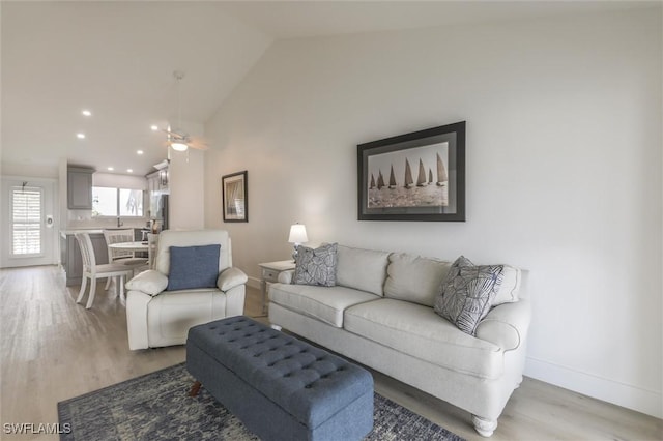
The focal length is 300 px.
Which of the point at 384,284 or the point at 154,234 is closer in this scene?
the point at 384,284

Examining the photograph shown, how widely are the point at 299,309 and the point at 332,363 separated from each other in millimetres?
1125

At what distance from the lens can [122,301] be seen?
13.8 ft

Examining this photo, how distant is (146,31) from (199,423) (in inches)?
174

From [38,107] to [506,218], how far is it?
6.81m

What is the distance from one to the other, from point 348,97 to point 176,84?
3152 millimetres

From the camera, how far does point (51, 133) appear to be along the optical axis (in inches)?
225

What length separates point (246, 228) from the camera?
5.24 metres

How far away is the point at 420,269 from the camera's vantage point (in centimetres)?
251

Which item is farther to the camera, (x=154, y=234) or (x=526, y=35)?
(x=154, y=234)

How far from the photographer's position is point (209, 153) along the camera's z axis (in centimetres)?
614

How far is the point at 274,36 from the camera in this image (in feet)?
14.2

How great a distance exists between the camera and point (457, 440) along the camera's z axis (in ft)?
5.34

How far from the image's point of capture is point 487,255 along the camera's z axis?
8.25 feet

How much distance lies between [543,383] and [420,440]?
1.24 metres

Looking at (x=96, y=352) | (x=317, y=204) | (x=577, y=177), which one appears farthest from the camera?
(x=317, y=204)

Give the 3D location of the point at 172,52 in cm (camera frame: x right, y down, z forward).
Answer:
(-224, -237, 427)

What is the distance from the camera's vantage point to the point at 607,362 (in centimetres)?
200

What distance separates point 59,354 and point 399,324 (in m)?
2.90

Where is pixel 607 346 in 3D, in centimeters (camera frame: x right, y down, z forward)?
(183, 83, 201)

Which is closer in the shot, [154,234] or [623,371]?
[623,371]

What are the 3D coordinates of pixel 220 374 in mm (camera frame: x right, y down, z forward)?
(-630, 871, 1713)

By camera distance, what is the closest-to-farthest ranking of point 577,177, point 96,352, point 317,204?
point 577,177 → point 96,352 → point 317,204
